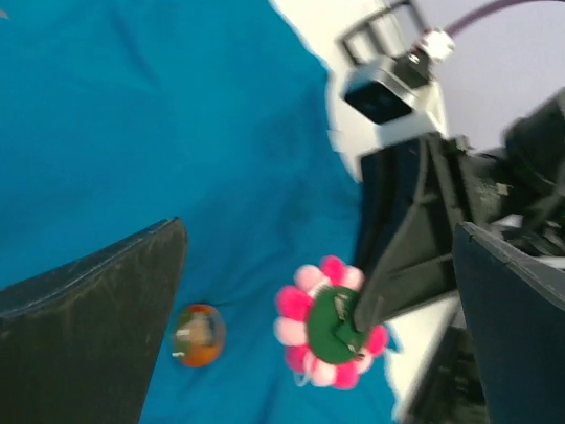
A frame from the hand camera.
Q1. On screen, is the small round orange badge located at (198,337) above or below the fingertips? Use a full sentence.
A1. In the image, the small round orange badge located at (198,337) is below the fingertips.

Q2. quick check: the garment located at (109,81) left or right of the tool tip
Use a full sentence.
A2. Aligning the TCP with the garment located at (109,81) requires a shift to the left.

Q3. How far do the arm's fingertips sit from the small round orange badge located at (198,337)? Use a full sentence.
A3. The distance separating the small round orange badge located at (198,337) from the fingertips is 0.211 m.

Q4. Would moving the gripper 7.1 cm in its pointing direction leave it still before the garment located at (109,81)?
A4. Yes

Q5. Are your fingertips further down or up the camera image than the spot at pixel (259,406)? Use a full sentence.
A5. The fingertips are further up in the camera image.

